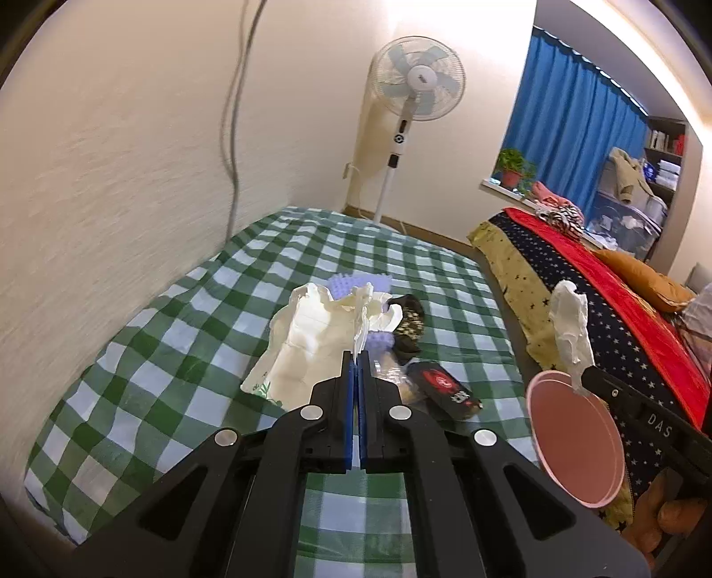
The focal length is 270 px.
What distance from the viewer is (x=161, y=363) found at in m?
0.199

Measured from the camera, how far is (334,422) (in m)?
0.077

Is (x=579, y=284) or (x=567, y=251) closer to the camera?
(x=579, y=284)

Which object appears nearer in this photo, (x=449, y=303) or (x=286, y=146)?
(x=449, y=303)

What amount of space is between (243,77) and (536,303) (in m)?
0.814

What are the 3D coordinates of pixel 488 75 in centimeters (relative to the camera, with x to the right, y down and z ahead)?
(75.5, -122.7, 106.2)

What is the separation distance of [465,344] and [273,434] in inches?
13.04

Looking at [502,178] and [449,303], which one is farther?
[502,178]

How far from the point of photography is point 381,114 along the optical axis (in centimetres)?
132.1

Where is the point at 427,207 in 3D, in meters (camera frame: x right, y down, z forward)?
(0.430, -0.500, 1.560)

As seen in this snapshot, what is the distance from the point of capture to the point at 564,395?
352 mm

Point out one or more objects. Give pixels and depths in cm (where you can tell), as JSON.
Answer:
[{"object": "tissue", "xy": [569, 320], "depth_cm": 16.4}, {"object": "pink bin", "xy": [574, 436]}, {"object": "checked table", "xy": [177, 355], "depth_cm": 21.2}]

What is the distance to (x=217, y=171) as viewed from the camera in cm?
31.6

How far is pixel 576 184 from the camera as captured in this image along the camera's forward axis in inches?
68.24

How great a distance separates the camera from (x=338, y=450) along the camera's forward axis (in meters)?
0.066

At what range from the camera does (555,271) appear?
23.33 inches

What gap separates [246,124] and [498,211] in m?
1.611

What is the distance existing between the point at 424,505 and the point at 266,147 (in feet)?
1.685
